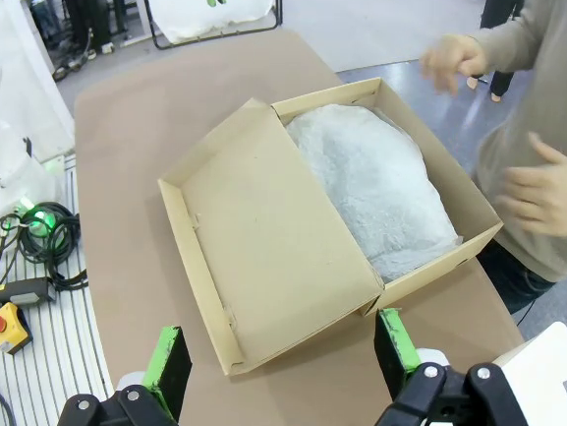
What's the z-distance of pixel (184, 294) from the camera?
Approx. 499 millimetres

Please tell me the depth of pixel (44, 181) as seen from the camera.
Approx. 701 millimetres

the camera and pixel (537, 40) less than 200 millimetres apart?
No

